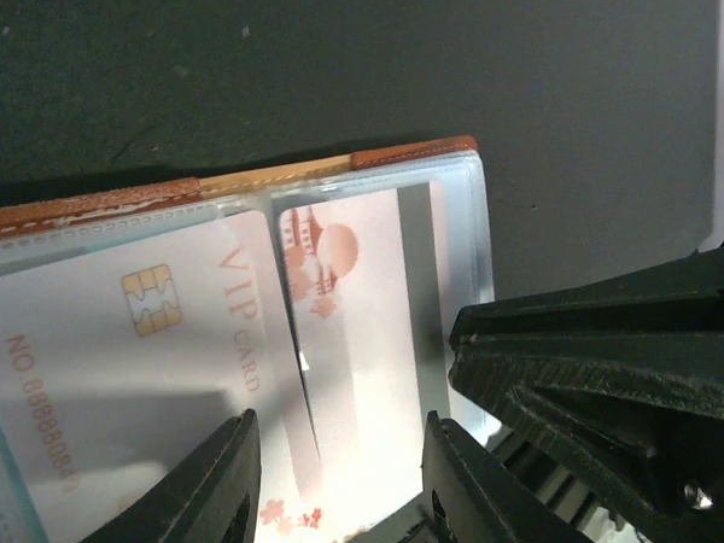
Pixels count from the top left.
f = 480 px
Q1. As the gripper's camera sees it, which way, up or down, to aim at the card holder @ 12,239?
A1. up

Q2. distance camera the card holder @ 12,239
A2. 7.3 cm

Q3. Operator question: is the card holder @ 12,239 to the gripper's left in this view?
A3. yes

